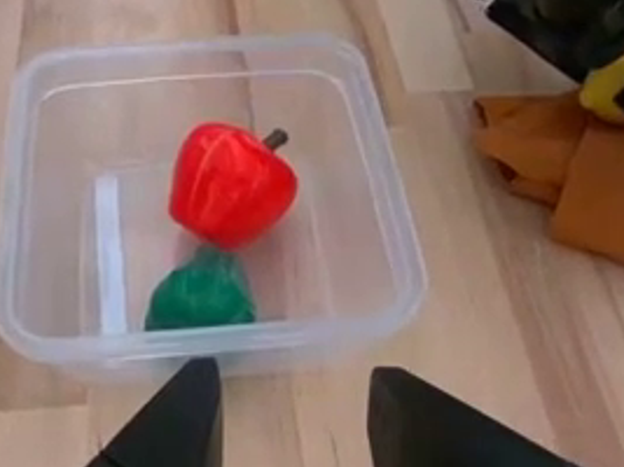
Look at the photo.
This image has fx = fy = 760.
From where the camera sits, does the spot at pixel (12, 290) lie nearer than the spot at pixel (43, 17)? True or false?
True

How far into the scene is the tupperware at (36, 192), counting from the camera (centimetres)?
33.0 cm

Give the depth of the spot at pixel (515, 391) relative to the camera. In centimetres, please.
35.5 cm

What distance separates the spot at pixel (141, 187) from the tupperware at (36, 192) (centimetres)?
7.8 cm

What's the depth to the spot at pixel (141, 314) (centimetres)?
35.5 cm

